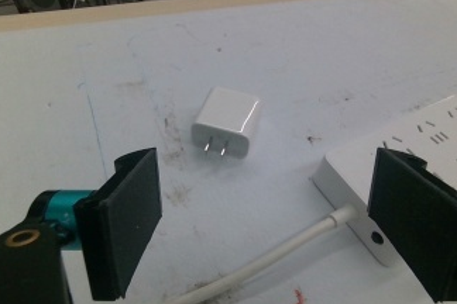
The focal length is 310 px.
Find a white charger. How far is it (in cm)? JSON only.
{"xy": [224, 125], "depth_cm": 23.2}
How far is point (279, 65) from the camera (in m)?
0.336
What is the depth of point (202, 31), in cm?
36.5
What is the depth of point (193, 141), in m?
0.247
